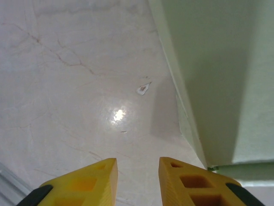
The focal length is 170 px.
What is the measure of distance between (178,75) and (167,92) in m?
0.012

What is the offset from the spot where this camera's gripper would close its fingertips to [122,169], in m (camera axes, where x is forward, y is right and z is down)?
(0.042, -0.011, 0.018)

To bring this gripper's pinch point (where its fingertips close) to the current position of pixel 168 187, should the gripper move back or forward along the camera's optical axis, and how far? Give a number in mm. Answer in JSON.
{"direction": "back", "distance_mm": 25}

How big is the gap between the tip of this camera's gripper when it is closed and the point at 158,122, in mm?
33

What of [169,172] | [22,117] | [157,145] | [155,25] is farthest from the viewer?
[22,117]

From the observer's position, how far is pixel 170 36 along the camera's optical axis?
0.316 feet

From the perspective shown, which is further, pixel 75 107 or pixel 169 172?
pixel 75 107

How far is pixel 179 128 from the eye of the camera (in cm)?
11.0

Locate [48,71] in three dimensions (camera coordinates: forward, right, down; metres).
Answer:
(0.131, -0.067, -0.025)

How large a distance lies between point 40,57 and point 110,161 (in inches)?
3.93

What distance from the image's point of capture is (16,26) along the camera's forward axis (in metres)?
0.129

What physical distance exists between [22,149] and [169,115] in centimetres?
15.4

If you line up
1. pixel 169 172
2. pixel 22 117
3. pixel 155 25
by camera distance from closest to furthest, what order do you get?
pixel 169 172
pixel 155 25
pixel 22 117

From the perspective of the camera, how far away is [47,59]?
0.421 ft

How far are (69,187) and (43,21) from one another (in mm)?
114

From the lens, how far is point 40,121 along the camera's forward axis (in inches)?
5.91

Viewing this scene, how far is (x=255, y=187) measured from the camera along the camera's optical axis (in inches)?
4.12

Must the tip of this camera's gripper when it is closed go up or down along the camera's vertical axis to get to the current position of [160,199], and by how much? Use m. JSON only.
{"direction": "down", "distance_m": 0.040}

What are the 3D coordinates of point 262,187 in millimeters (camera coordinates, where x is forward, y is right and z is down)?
(103, 79, 52)

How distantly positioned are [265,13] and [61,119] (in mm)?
149

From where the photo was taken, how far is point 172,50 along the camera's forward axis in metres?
0.098

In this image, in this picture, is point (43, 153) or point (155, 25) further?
point (43, 153)

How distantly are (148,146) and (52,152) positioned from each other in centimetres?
9.4

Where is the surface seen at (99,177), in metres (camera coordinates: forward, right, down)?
(0.069, -0.015, 0.031)

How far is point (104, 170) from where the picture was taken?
0.245ft

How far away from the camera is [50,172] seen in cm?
16.5

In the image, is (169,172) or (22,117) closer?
(169,172)
